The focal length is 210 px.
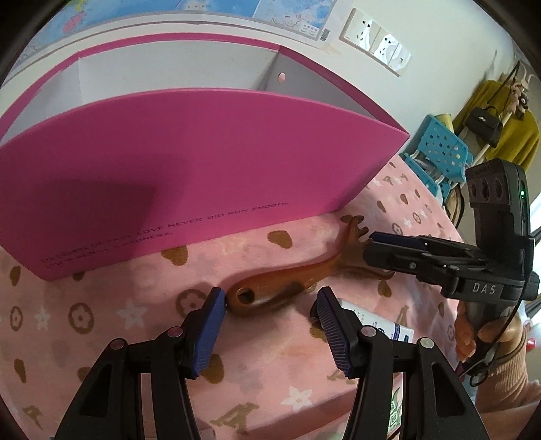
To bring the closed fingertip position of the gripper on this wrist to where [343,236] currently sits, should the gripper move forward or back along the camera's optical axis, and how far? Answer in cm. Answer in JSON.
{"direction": "forward", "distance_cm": 4.6}

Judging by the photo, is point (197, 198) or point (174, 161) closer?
point (174, 161)

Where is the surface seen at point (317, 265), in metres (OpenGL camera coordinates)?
(0.031, -0.019, -0.139)

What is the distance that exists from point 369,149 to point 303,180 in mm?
52

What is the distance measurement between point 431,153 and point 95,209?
3.008ft

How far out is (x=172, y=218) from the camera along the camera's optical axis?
0.10 meters

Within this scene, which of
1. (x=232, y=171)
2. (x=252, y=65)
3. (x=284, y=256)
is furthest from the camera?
(x=252, y=65)

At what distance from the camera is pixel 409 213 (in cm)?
24.8

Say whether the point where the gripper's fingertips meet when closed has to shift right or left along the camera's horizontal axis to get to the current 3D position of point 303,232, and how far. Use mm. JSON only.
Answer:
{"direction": "right", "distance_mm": 27}

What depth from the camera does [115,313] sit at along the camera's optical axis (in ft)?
0.30

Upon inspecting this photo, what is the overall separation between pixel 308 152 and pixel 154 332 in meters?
0.13

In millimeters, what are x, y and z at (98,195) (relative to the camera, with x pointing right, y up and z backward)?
(-70, 17, -62)

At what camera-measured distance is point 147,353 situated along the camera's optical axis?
0.203 feet

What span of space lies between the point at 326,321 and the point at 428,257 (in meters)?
0.08

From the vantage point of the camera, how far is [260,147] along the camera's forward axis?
0.276 ft

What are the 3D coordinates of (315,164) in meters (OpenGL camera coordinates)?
(0.026, 0.041, -0.112)

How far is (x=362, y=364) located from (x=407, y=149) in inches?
35.68

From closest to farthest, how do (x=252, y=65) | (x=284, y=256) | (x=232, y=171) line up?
(x=232, y=171), (x=284, y=256), (x=252, y=65)

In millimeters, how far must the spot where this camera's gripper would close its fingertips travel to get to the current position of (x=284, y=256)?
30

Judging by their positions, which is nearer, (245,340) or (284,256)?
(245,340)

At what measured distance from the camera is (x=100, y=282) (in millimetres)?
97

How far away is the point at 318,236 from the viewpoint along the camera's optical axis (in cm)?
17.0

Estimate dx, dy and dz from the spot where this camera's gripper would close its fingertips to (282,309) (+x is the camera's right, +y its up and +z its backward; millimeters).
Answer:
(8, -12, 4)

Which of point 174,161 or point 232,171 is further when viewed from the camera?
point 232,171

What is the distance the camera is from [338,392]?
0.10m

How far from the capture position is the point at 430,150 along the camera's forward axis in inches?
22.71

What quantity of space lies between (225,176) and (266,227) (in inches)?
2.86
